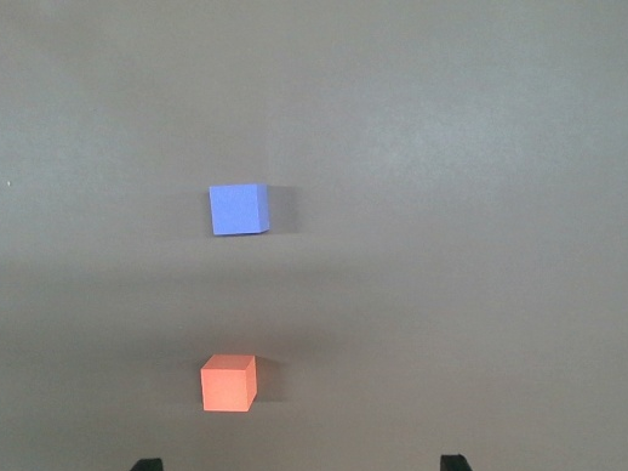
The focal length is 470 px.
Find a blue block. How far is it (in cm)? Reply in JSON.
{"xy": [240, 205], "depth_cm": 57.3}
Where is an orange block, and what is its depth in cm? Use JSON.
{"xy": [229, 389], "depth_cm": 63.4}
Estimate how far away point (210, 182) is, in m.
0.631
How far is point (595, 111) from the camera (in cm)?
57.5
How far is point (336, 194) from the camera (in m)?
0.622
